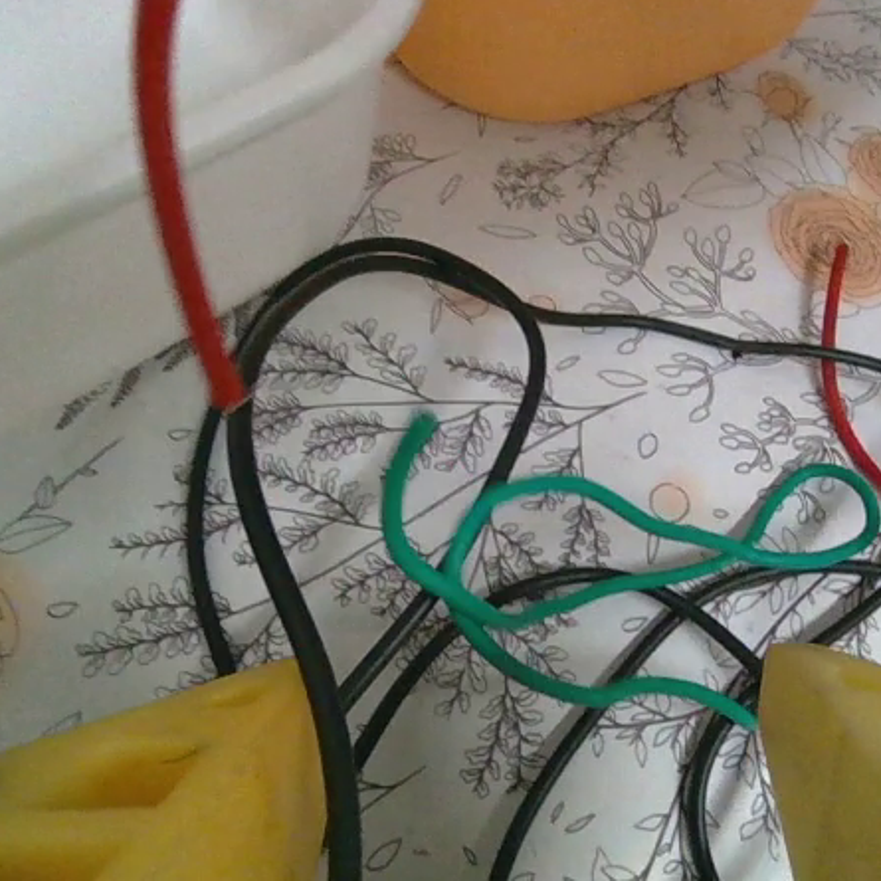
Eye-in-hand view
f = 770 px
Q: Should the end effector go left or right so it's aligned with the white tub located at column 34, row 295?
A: left
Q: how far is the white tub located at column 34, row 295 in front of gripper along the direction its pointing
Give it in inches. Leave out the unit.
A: 1.5
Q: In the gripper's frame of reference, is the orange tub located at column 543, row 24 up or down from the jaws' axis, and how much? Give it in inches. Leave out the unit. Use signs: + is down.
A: -2.9
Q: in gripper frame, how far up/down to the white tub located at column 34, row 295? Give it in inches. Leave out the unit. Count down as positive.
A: -1.5
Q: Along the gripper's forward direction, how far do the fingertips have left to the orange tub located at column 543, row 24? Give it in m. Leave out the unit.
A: 0.120
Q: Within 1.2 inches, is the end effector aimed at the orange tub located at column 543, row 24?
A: No.
